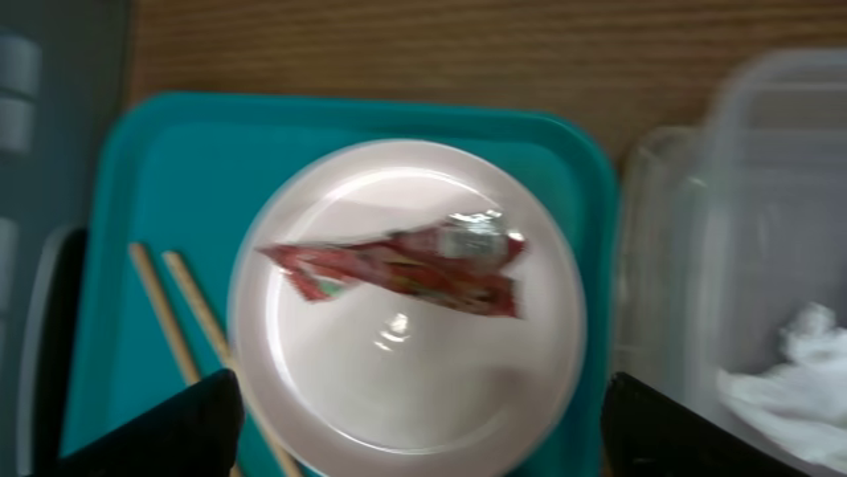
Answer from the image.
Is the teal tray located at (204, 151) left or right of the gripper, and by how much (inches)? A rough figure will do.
left by 5in
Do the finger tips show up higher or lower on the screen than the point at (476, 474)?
higher
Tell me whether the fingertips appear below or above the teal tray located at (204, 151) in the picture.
below
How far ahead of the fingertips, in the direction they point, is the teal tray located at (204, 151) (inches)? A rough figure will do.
8in
